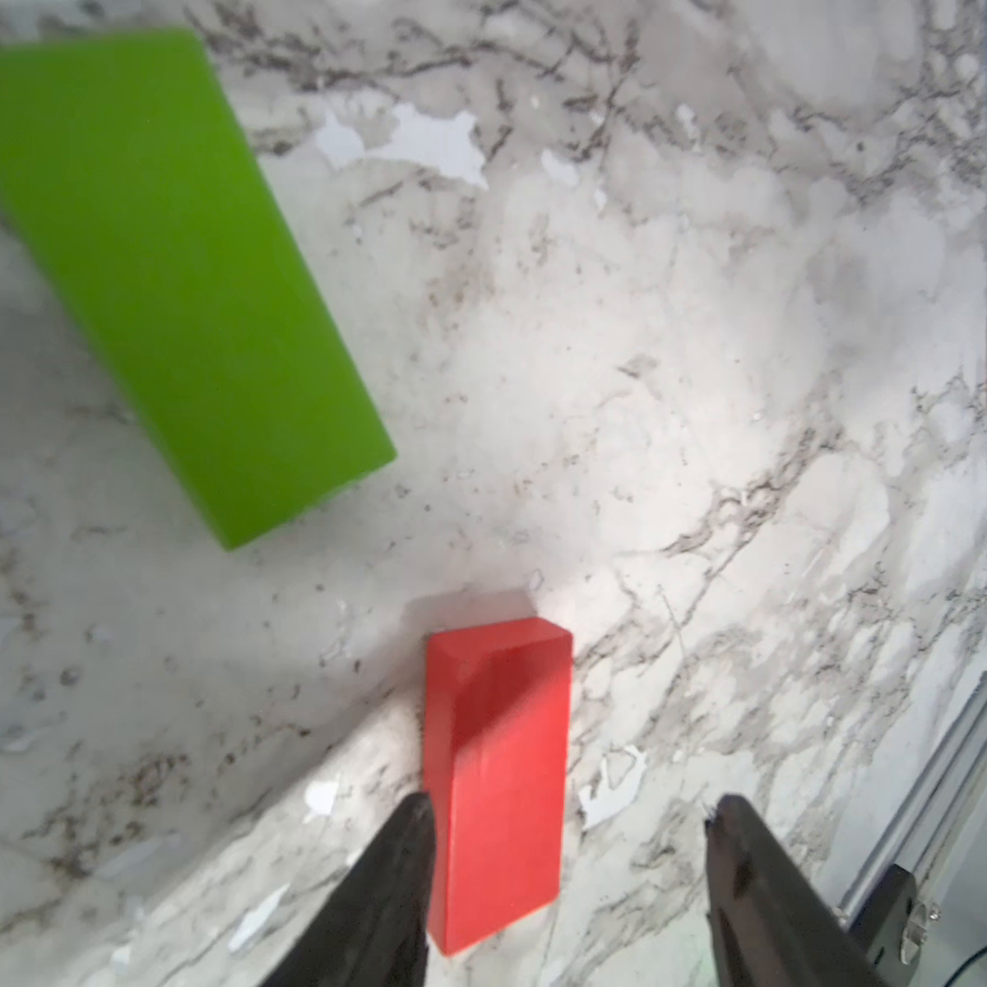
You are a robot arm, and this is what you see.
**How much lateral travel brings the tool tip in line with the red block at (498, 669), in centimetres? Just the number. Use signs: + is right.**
-1.5

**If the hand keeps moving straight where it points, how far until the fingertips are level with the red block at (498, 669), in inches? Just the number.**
1.0

